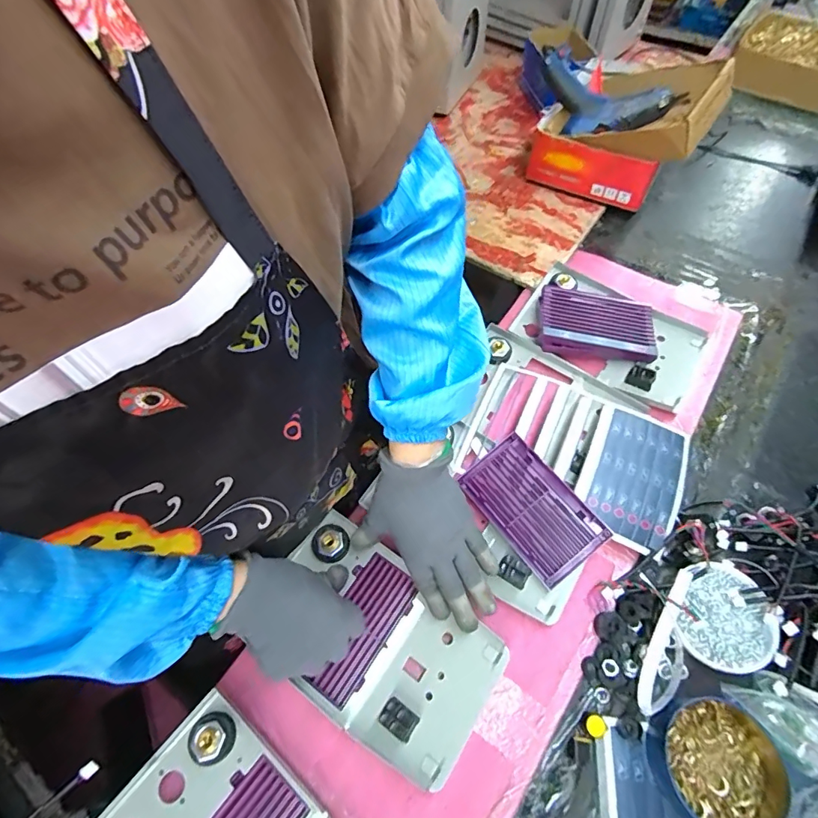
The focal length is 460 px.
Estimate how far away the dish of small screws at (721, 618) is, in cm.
45.1
